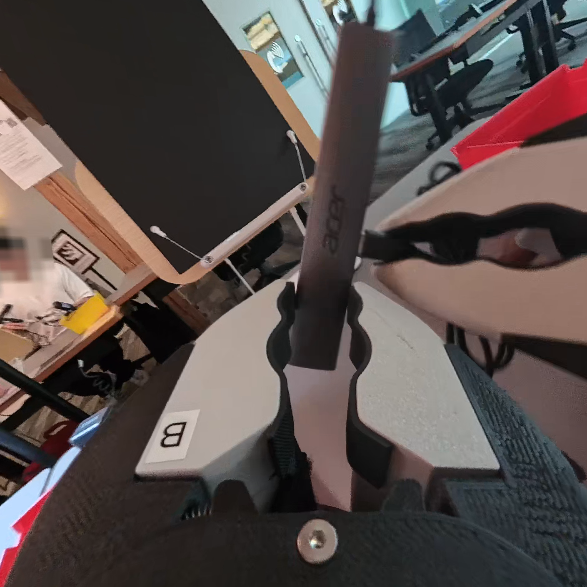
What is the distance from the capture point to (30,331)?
6.508 feet

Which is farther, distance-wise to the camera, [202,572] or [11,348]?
[11,348]

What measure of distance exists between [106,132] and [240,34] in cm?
480.3

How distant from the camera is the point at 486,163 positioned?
0.361ft

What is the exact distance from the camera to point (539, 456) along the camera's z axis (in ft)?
0.200

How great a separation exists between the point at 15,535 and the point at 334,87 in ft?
2.573

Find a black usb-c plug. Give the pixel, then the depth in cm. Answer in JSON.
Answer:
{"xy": [373, 245], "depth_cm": 13.1}

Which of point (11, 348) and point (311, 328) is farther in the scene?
point (11, 348)

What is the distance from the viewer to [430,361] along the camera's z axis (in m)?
0.089

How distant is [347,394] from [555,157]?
1.018 feet

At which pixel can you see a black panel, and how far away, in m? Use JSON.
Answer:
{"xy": [116, 105], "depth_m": 0.523}

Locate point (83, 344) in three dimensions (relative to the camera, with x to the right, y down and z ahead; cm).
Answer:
(-94.8, 24.3, 162.4)

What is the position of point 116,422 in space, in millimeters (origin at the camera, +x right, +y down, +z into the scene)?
(-39, 29, 78)

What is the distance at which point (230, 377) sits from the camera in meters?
0.089

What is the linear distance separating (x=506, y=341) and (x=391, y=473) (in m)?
0.065

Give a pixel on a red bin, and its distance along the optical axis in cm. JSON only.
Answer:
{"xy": [549, 114], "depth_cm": 48.1}

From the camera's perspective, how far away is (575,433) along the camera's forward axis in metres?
0.210

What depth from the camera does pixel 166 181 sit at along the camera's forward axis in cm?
53.4

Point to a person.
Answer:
[37, 295]

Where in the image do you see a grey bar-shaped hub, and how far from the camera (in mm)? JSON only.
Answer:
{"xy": [347, 170], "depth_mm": 114}

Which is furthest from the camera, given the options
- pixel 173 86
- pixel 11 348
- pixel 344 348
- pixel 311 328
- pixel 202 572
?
pixel 11 348

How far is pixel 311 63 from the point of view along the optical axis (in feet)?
15.318
